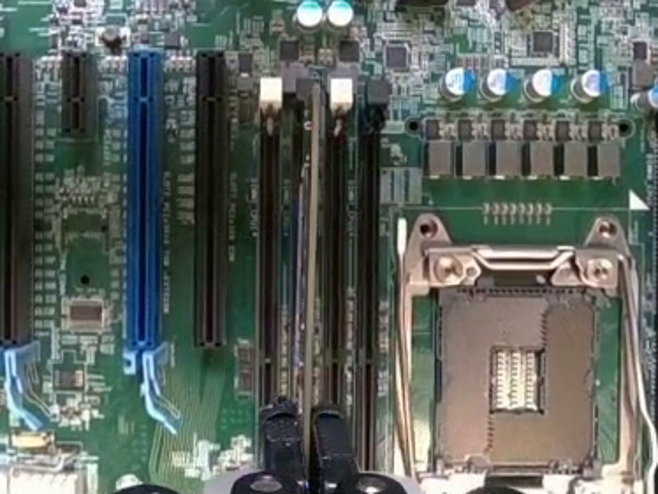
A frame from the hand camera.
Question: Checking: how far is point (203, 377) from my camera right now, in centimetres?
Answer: About 21 centimetres from the camera.

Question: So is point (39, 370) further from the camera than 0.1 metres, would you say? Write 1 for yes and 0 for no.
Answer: 1

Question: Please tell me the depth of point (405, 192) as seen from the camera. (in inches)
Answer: Approximately 9 inches.

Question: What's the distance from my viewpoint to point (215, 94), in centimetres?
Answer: Approximately 21 centimetres.

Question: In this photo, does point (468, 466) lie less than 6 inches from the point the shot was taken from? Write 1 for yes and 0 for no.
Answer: 0

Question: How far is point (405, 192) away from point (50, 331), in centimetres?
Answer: The distance is about 12 centimetres.

